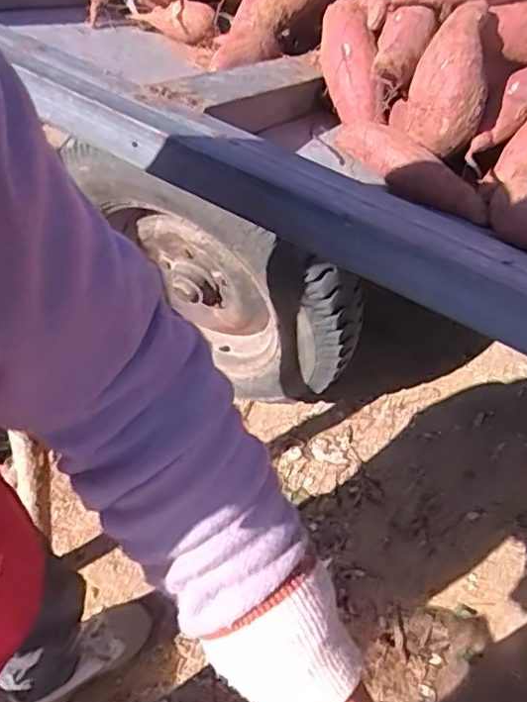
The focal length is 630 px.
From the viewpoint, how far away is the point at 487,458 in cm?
130.1

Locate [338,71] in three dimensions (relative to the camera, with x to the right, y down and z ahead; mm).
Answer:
(68, -254, 558)

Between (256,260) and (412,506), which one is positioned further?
(412,506)

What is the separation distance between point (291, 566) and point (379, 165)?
1.097 ft

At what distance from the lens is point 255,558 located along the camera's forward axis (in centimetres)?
29.9

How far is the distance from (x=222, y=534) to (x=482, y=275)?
0.202 metres

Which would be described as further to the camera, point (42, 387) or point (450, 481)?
point (450, 481)

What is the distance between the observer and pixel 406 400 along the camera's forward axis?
1.413 m

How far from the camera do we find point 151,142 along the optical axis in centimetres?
42.5

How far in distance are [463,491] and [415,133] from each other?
3.008 feet

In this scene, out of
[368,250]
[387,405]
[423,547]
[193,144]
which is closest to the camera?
[368,250]

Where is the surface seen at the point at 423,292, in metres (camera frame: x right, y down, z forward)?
(0.096, -0.035, 0.374)

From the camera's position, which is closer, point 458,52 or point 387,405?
point 458,52

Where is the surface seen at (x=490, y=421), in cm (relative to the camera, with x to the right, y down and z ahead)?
(49.3, 15.2, 136.0)

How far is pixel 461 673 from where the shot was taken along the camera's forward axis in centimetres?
106.1

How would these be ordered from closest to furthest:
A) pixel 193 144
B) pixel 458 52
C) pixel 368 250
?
pixel 368 250 < pixel 193 144 < pixel 458 52

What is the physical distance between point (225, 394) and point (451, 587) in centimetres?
99.0

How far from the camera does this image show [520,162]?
51.8 cm

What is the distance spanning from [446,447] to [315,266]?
57.3 centimetres

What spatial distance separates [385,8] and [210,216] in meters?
0.488

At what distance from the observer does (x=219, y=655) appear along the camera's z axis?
32.1 centimetres

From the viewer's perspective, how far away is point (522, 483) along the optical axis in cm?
126.1

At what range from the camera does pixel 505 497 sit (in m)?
1.243
